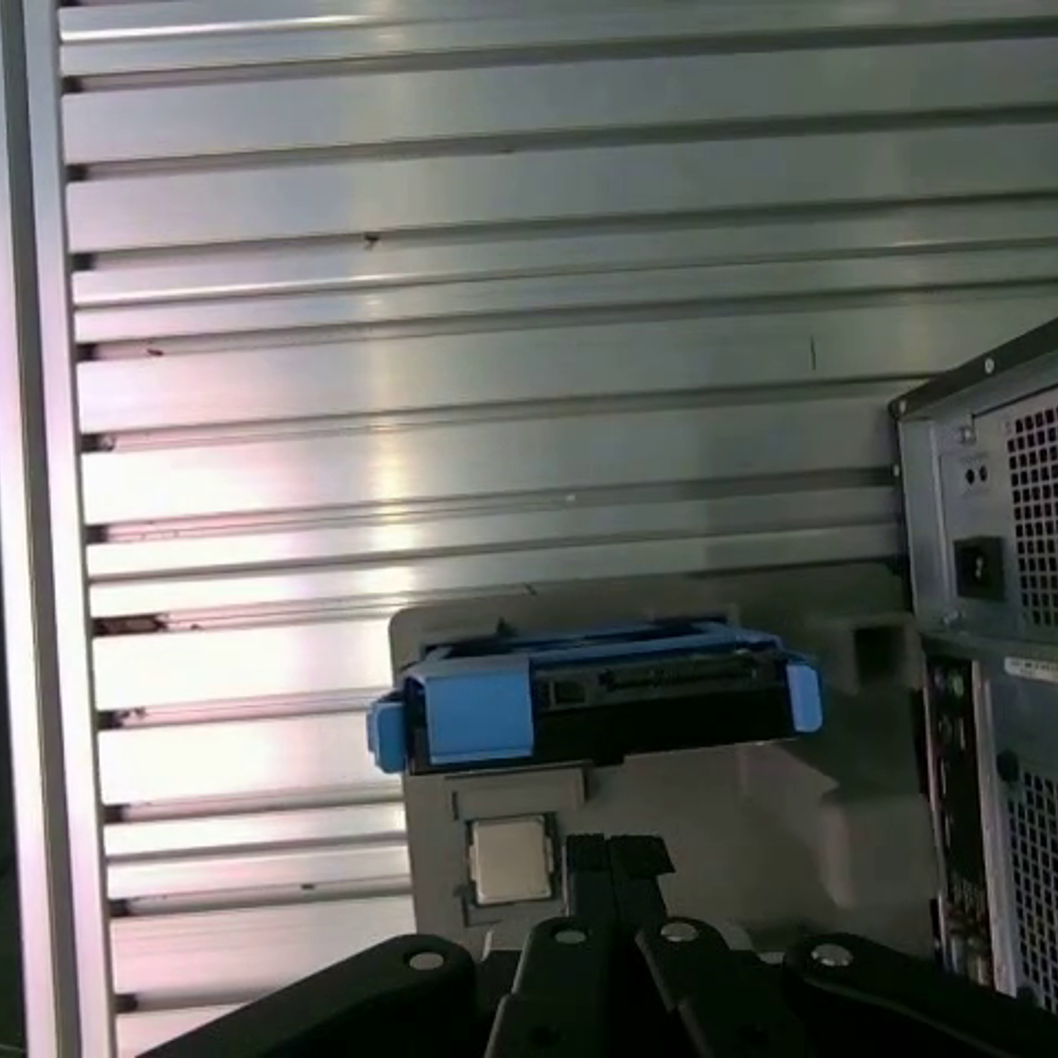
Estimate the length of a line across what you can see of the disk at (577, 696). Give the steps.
Real size: about 10.9 cm
Opposite edges: (368, 716), (816, 675)
Size in pixels = sqrt((816 - 368)^2 + (716 - 675)^2) = 450 px
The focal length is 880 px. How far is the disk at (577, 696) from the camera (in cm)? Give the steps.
Depth = focal length * real size / size in pixels = 880 * 10.9 / 450 = 21.3 cm
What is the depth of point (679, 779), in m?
0.368
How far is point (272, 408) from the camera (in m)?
0.380
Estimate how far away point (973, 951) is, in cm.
33.6
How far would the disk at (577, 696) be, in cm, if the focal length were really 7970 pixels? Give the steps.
Depth = focal length * real size / size in pixels = 7970 * 10.9 / 450 = 193.1 cm
